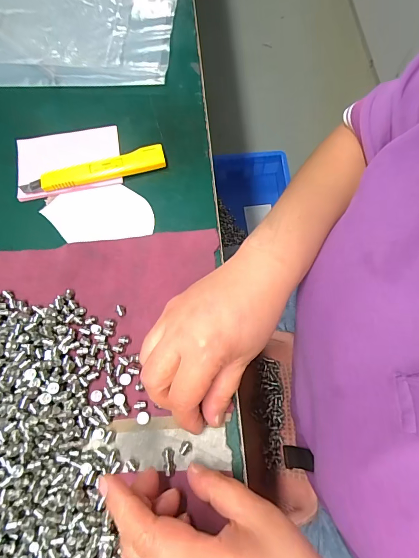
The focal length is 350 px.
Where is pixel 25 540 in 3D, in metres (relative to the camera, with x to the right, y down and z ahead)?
(-0.120, 0.170, 0.227)

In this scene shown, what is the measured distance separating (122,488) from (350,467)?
5.21 inches

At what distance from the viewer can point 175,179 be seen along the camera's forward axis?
32.6cm

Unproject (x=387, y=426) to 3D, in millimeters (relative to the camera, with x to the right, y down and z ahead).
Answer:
(97, 80, 190)

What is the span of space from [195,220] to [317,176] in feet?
0.367

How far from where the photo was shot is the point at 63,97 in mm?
362

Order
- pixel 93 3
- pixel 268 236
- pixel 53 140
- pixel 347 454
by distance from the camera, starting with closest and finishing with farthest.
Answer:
pixel 347 454 → pixel 268 236 → pixel 53 140 → pixel 93 3

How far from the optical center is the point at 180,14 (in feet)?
1.308

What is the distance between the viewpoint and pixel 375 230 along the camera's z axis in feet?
0.713

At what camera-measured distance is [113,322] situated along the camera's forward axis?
11.07 inches

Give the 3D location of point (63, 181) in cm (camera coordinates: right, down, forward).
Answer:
(-13.3, -8.9, 31.7)

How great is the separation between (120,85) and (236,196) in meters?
0.842

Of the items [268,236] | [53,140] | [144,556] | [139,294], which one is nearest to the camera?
[144,556]

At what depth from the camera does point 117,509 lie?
18.6 cm

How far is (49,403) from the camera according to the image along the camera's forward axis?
25.4 centimetres

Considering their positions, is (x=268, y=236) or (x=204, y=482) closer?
(x=204, y=482)

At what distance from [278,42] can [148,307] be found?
161.4 centimetres

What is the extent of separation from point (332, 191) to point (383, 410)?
166mm

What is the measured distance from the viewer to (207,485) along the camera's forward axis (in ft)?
0.720

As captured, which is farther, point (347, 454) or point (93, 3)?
point (93, 3)

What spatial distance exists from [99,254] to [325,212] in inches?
7.40

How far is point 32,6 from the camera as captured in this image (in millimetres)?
409

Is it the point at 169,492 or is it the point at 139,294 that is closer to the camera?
the point at 169,492
